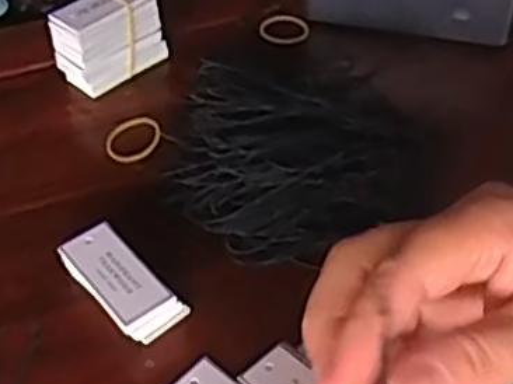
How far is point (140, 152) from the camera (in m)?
0.450
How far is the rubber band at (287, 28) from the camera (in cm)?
51.3
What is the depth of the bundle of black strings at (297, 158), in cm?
41.4
